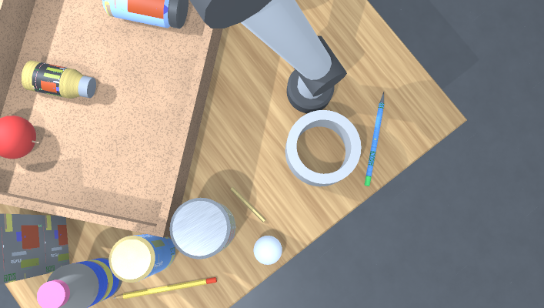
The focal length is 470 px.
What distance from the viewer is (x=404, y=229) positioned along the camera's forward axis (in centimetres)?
137.5

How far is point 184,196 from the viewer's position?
2.269 feet

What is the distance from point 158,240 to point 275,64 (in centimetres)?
31.2

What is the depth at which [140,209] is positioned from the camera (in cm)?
68.5

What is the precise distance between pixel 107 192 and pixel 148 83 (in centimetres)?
17.2

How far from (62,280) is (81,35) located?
37.6cm

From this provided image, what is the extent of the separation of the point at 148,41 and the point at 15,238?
33.9 cm

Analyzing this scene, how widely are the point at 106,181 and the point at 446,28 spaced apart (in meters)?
1.182

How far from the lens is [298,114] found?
71.1 centimetres

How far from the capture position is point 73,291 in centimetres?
53.6

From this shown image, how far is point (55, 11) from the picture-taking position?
727 mm

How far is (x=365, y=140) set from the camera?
0.707m

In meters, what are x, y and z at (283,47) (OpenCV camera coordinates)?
(0.009, -0.087, 0.385)

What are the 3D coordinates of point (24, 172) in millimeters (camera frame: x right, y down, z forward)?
(-358, 27, 691)

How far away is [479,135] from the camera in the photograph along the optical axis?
4.653 feet

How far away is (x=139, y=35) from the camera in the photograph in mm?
723

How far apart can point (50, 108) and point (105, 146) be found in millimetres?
102

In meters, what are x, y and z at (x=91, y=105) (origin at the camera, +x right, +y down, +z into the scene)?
(-0.267, -0.071, 0.706)
